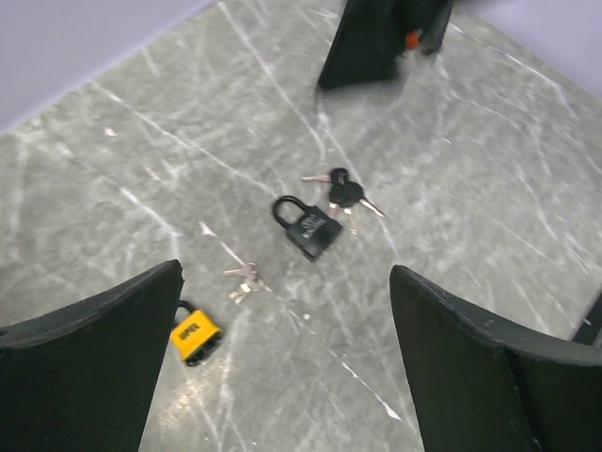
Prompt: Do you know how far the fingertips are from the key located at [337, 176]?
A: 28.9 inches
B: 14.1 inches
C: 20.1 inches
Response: B

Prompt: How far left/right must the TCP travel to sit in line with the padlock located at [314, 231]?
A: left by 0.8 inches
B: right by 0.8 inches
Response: B

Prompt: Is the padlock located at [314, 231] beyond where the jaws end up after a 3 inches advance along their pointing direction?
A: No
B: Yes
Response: B

